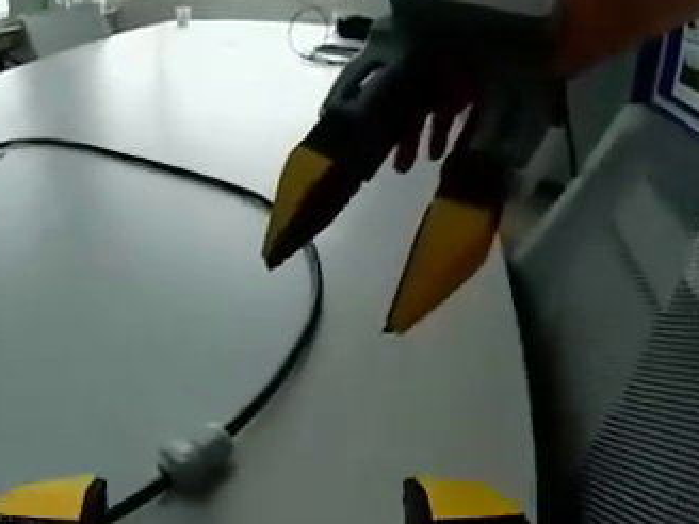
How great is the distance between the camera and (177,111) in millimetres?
586

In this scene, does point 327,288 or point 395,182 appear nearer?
point 327,288

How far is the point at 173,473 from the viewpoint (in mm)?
162

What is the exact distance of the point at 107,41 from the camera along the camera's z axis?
1311 mm

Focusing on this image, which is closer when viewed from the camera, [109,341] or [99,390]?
[99,390]

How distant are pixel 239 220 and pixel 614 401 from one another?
297 millimetres

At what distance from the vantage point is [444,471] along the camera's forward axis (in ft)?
0.642

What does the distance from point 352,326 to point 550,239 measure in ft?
0.580

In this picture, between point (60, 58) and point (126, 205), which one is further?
point (60, 58)

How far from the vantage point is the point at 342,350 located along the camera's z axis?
251 mm

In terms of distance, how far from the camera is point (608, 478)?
7.30 inches

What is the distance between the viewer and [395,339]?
10.45 inches

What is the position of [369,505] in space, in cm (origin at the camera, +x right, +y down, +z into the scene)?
(1.3, 10.5, 17.7)

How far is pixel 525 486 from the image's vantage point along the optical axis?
190 mm

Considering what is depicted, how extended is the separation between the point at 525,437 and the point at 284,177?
17.8cm

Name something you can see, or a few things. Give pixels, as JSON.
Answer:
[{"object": "cable gland", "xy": [194, 456]}]

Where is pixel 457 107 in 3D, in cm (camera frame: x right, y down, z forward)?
(5.4, -7.3, 20.5)

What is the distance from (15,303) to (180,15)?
188.8 centimetres
